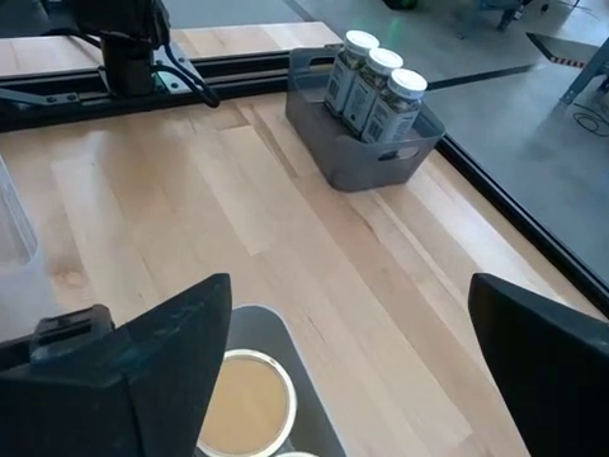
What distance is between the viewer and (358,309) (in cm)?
40.5

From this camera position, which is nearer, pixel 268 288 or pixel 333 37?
pixel 268 288

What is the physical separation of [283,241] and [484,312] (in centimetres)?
34.6

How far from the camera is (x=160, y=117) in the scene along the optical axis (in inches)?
20.63

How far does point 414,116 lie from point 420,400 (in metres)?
0.324

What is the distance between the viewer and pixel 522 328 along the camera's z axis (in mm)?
85

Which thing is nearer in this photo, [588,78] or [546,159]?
[546,159]

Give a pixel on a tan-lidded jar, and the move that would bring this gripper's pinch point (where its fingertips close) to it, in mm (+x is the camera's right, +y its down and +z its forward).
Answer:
[245,400], offset (-44, 72, 109)

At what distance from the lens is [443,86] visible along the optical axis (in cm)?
266.5

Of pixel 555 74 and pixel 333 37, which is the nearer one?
pixel 333 37

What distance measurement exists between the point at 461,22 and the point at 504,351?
403.8 centimetres

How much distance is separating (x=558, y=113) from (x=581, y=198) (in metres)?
0.895

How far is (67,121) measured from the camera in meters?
0.483

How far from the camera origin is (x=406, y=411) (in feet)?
1.143

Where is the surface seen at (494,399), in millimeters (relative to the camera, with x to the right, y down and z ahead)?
(174, 157, 373)

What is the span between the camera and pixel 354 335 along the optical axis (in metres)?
0.385

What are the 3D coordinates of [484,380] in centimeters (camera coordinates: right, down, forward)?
(16.9, 14.3, 38.3)

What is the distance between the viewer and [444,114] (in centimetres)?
244.0
